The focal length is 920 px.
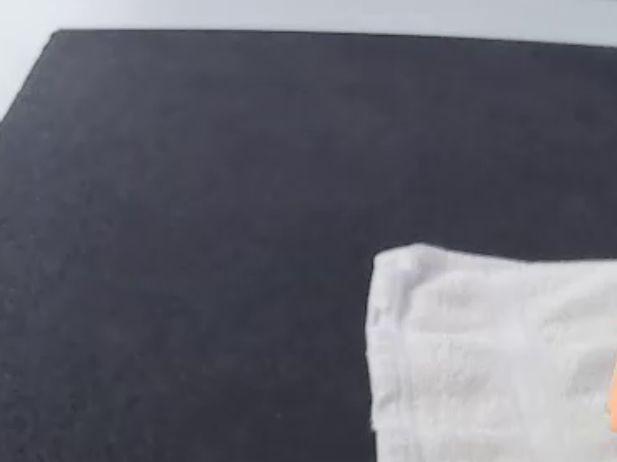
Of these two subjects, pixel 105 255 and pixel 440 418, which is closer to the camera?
pixel 440 418

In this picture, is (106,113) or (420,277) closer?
(420,277)

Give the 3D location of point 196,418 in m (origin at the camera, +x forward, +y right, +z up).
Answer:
(0.399, -0.049, -0.084)

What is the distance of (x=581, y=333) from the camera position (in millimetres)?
464

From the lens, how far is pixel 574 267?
52.1 centimetres

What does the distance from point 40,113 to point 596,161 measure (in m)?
0.43

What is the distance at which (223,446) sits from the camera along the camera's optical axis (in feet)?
1.26

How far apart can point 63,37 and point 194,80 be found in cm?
18.3

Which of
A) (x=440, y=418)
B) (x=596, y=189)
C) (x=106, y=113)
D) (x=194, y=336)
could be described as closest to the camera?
(x=440, y=418)

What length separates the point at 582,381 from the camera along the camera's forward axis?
0.43 metres

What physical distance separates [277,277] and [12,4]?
0.62 metres

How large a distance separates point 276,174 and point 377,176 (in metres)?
0.07

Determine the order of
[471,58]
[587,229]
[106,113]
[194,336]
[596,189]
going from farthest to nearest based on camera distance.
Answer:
1. [471,58]
2. [106,113]
3. [596,189]
4. [587,229]
5. [194,336]

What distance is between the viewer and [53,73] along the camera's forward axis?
761mm

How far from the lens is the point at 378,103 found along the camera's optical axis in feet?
2.38

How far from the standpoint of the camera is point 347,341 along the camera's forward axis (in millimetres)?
455

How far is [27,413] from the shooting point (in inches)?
15.45

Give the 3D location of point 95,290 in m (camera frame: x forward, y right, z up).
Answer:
(0.481, -0.114, -0.033)

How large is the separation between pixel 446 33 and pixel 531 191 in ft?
1.14

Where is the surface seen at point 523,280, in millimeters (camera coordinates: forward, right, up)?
(507, 122, -29)

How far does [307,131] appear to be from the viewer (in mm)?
674

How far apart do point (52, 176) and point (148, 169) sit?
66mm

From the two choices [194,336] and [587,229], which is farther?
[587,229]
